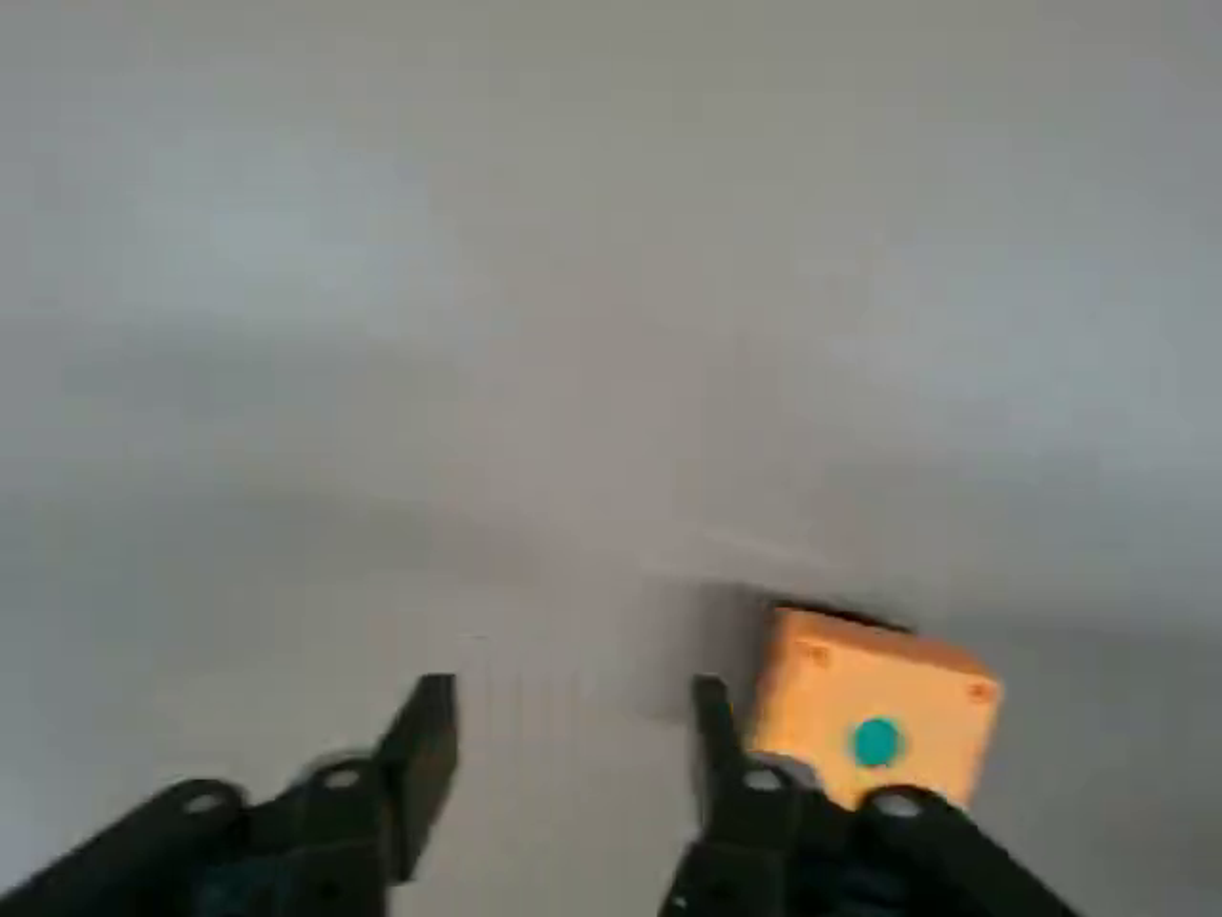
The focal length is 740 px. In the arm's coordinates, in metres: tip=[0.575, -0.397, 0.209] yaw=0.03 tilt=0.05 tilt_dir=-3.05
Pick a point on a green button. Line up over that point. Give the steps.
Green button: pixel (875, 740)
Spot straight below the gripper: (625, 517)
Offset right in the picture ~ 0.107 m
Offset up in the picture ~ -0.081 m
Picture right, in the arm's axes = (cos(yaw), sin(yaw)) = (cos(0.03), sin(0.03)) = (1.000, 0.030)
Picture up, in the arm's axes = (-sin(yaw), cos(yaw)) = (-0.030, 1.000)
Move = offset right * picture right + offset up * picture up = 0.107 * (1.000, 0.030) + (-0.081) * (-0.030, 1.000) = (0.109, -0.078) m
Target = tip + move = (0.575, -0.397) + (0.109, -0.078) = (0.684, -0.475) m
Distance to move = sqrt(0.109**2 + (-0.078)**2) = 0.134 m
Lined up before the move (within 0.02 m)? 0.134 >= 0.02, so no
